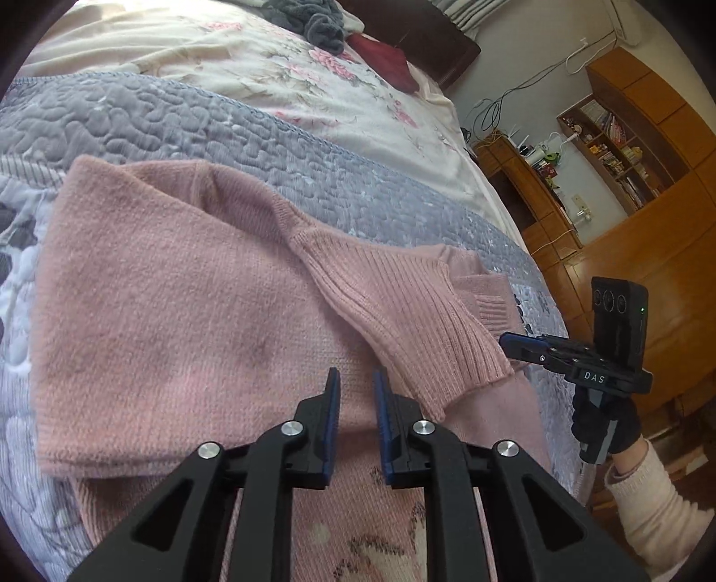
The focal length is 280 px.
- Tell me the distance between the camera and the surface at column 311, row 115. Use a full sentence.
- From where the picture was taken, the surface at column 311, row 115 is about 29.4 cm away.
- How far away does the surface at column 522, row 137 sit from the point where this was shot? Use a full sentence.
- The photo places the surface at column 522, row 137 at a depth of 175.0 cm.
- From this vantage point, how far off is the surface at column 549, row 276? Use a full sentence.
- Seen from the camera, the surface at column 549, row 276 lies at a depth of 147.1 cm.
